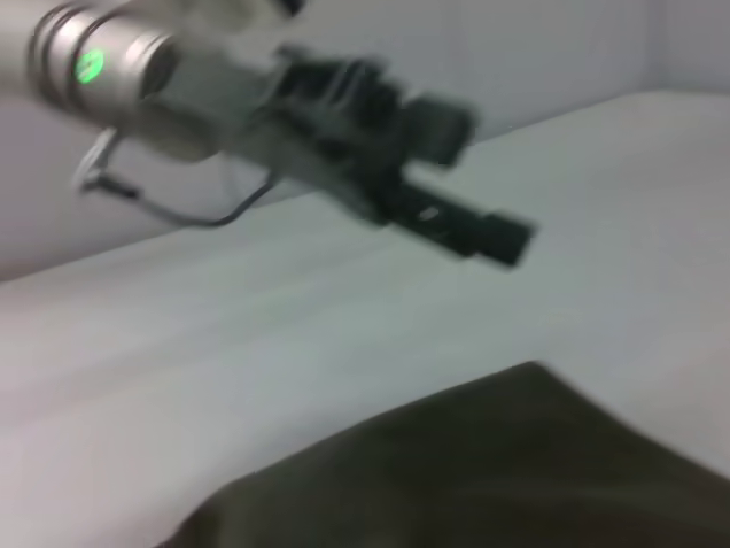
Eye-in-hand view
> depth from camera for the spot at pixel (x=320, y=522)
36.0 centimetres, roughly.
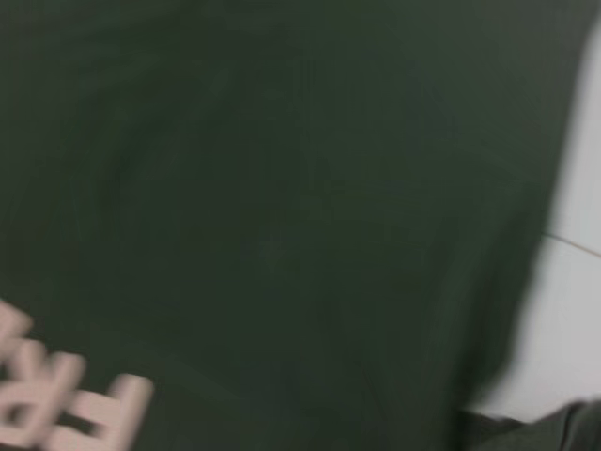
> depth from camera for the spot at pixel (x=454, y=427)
29.4 centimetres, roughly.
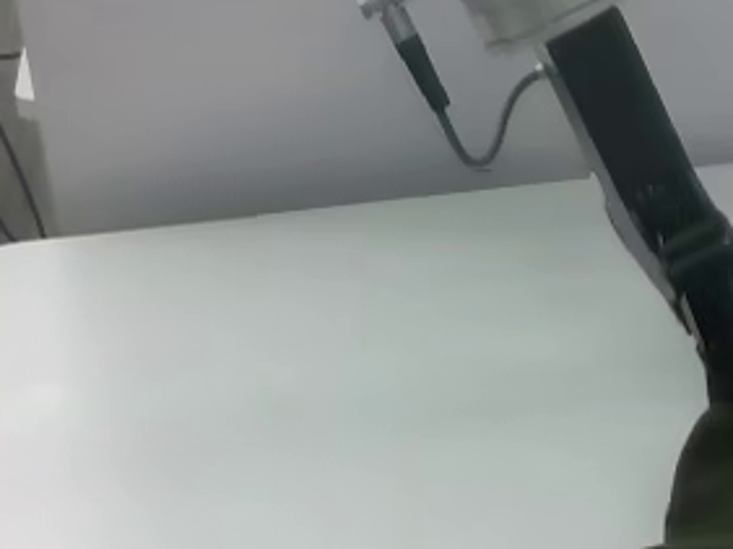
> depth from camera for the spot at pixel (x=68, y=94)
81.3 centimetres, roughly.
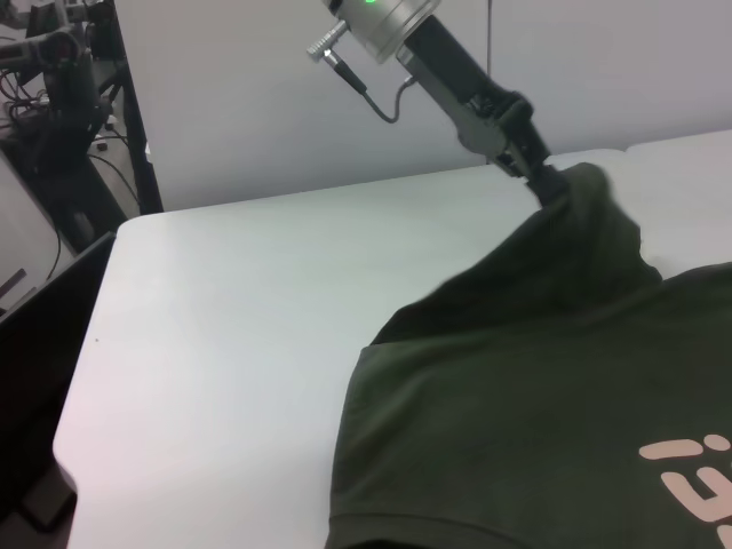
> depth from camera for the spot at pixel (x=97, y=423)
46.3 centimetres, roughly.
